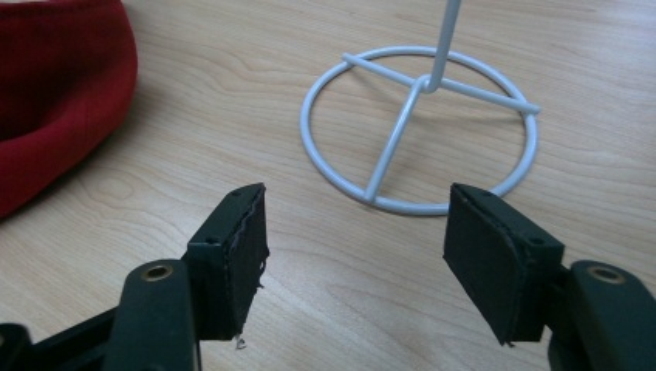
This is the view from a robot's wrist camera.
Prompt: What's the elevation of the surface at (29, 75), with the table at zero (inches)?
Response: 1.7 in.

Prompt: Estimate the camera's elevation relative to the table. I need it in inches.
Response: 5.7 in.

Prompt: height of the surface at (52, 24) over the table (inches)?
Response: 2.5 in.

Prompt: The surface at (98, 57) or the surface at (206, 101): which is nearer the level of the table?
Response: The surface at (206, 101).

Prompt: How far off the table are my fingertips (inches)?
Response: 1.9 in.

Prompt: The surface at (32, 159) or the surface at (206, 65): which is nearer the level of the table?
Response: The surface at (206, 65).

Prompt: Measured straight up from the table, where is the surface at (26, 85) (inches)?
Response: 1.6 in.

